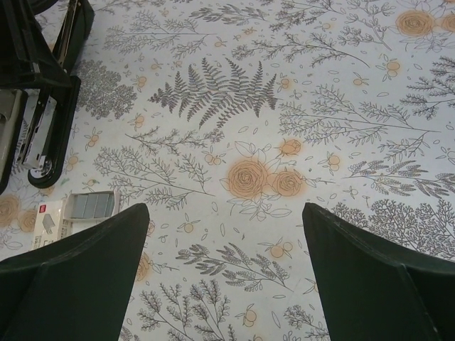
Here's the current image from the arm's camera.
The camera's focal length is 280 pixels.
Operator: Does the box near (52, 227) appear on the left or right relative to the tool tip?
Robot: left
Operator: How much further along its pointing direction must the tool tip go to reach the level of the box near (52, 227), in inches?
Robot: 2.4 inches
